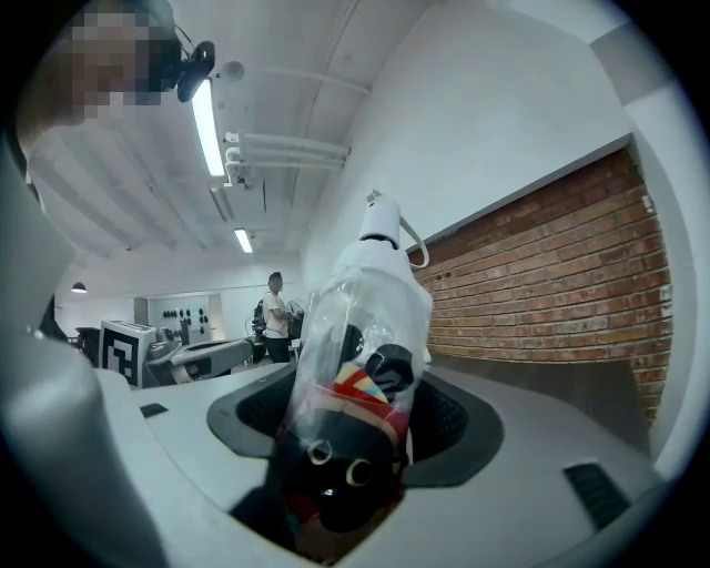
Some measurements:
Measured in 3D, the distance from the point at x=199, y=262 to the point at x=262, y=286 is 221 cm.
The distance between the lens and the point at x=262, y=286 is 456 cm.
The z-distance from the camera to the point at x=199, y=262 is 402 cm.
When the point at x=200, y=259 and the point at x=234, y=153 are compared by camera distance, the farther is the point at x=200, y=259.
